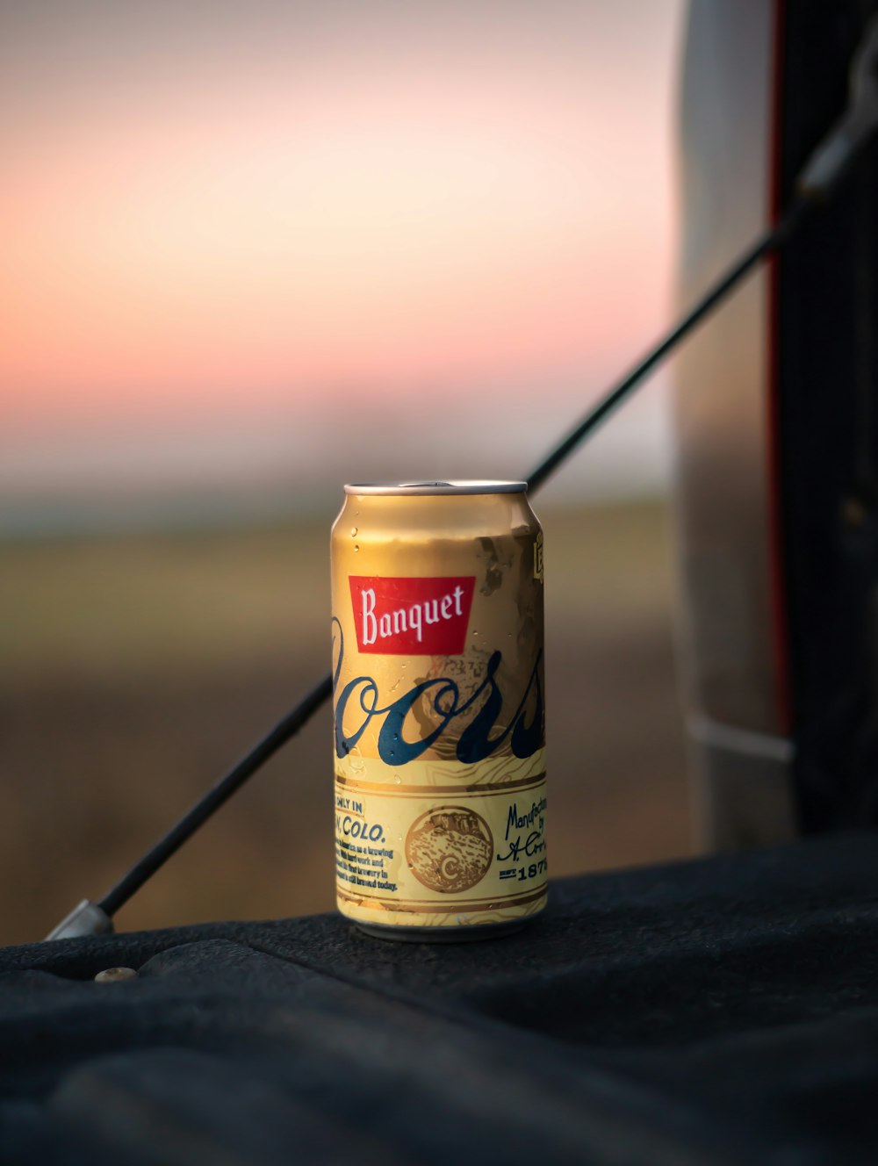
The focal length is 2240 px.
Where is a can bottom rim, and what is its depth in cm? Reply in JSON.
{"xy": [445, 931], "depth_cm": 63.8}
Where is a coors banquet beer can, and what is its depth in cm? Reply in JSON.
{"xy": [437, 709], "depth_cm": 63.5}
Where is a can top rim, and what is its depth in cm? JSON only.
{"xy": [437, 487], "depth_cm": 63.9}
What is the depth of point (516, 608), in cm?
64.5
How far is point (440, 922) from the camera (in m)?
0.635
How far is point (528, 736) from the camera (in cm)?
65.0
